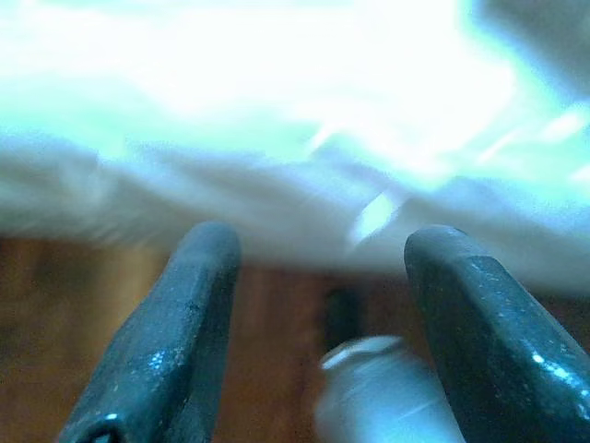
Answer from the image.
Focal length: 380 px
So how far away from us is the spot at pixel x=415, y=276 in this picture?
~9.8 cm

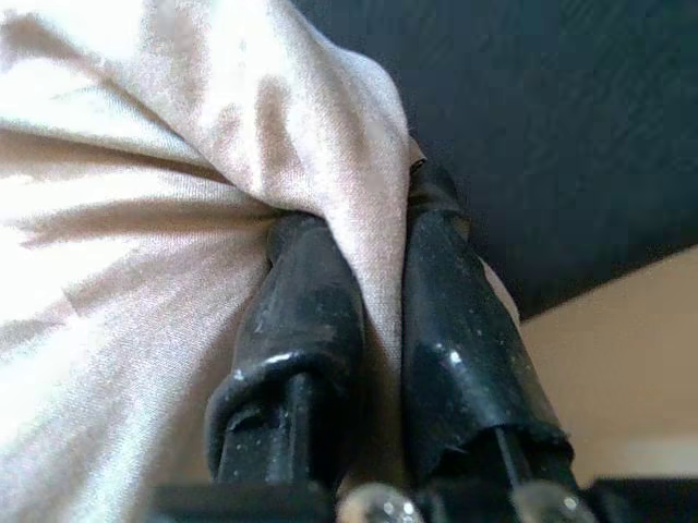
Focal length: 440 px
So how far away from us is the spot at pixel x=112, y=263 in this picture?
~8.4 cm

